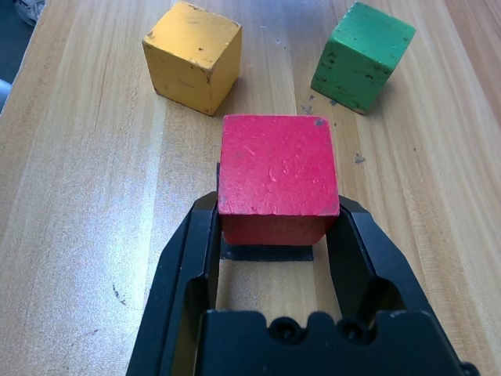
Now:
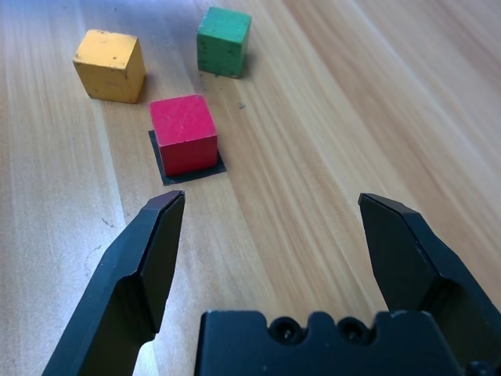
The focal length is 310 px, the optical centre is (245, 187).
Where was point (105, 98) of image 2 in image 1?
[174, 99]
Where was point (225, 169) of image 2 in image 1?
[311, 257]
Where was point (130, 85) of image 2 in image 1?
[211, 91]
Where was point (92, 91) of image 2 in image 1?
[160, 86]
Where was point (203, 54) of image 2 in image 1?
[325, 69]
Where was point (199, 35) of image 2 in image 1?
[330, 42]
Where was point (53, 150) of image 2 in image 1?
[85, 156]
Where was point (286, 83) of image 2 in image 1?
[432, 139]
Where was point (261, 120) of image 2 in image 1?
[384, 190]
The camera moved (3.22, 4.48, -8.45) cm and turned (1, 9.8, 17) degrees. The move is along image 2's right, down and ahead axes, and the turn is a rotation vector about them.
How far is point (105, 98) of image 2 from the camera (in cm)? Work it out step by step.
In image 1: (174, 99)
Lens distortion: small
Corrected for the turn = (174, 99) rotated by (-1, -9.8, -17) degrees = (93, 134)
Parallax in y = 134 − 98 = 36 px
Pixels from centre = 134 − 187 = -53 px
Depth = (focal length × move down − pixels from centre × move ahead) / parallax = (310 × 4.48 − (-53) × (-8.45)) / 36 = (1388.8 − 447.85) / 36 = 940.95 / 36 = 26.1 cm
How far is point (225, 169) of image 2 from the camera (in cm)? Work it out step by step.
In image 1: (311, 257)
Lens distortion: small
Corrected for the turn = (311, 257) rotated by (-1, -9.8, -17) degrees = (276, 247)
Parallax in y = 247 − 169 = 78 px
Pixels from centre = 247 − 187 = 60 px
Depth = (focal length × move down − pixels from centre × move ahead) / parallax = (310 × 4.48 − 60 × (-8.45)) / 78 = (1388.8 − (-507)) / 78 = 1895.8 / 78 = 24.3 cm
